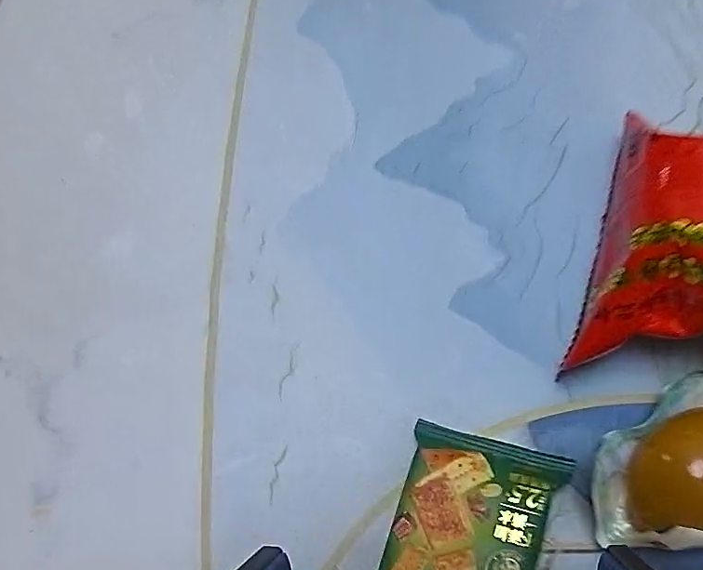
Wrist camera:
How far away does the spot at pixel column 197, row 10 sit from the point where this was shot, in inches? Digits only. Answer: 13.3
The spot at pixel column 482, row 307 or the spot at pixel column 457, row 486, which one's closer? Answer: spot at pixel column 457, row 486
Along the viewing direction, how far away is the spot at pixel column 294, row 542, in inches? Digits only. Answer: 8.9
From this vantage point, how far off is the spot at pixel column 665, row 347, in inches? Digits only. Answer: 9.0
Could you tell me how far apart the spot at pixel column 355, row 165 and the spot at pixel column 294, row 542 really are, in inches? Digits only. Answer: 5.8
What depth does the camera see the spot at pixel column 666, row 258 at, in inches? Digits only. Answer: 7.5
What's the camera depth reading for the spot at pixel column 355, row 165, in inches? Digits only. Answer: 11.1
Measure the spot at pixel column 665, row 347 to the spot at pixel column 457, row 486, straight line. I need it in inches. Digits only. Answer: 3.5
